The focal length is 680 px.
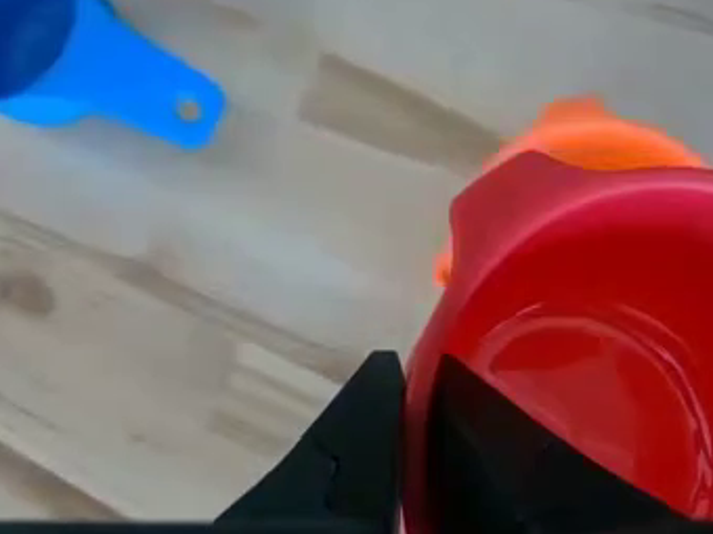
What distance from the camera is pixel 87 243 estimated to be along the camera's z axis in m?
0.31

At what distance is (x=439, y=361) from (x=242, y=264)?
0.20 m

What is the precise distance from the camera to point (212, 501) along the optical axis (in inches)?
10.75

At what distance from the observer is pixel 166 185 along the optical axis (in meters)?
0.30

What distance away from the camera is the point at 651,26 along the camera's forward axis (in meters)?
0.26

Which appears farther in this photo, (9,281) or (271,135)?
(9,281)

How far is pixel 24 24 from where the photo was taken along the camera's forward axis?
12.48 inches

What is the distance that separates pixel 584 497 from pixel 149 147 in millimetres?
279

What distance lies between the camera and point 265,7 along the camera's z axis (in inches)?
11.88

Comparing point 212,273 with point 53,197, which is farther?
point 53,197

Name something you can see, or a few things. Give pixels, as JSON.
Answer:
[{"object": "blue cup", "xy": [55, 40]}]

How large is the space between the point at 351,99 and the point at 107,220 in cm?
12.2

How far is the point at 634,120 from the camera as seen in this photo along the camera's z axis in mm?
255

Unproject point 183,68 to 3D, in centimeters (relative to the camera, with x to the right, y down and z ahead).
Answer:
(-6.8, -7.8, 26.5)

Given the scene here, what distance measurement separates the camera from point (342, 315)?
27.2 centimetres

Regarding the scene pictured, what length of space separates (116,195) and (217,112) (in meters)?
0.07

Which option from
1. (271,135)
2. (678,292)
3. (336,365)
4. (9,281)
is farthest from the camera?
(9,281)

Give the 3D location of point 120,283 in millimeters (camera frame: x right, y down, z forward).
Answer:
(-104, 7, 299)
